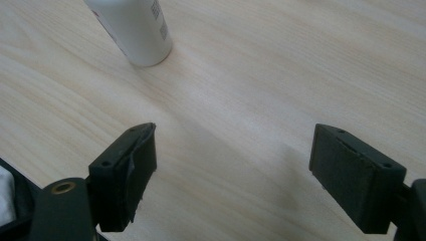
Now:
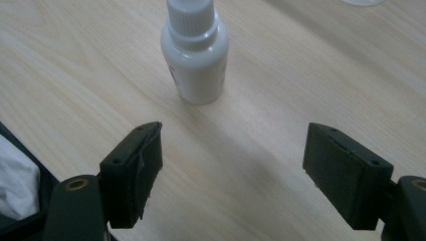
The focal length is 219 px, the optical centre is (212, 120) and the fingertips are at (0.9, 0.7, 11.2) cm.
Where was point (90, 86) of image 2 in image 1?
[38, 68]
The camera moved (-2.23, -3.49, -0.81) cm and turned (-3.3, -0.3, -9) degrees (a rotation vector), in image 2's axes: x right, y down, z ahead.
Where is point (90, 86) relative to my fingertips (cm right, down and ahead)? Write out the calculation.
In image 1: (38, 68)
Lens distortion: small
With the camera's turn undone = (38, 68) rotated by (3.3, 0.3, 9) degrees = (48, 28)
Disparity in y = 28 - 86 = -58 px
Pixels from centre = 28 - 120 = -92 px
Depth = (focal length · move down - pixels from centre · move ahead) / disparity = (219 · (-3.49) - (-92) · (-0.81)) / (-58) = (-764.31 - 74.52) / (-58) = -838.83 / (-58) = 14.5 cm
Right of the camera = (x - centre x) · depth / focal length = (90 - 212) · 14.5 / 219 = -8.1 cm
Down from the camera = (y - centre y) · depth / focal length = (86 - 120) · 14.5 / 219 = -2.3 cm
Offset = (right, down, depth) - fingertips = (-8.1, -2.3, 14.5) - (0.9, 0.7, 11.2) = (-9.0, -3.0, 3.3) cm
Would the fingertips close on that exact spot? no
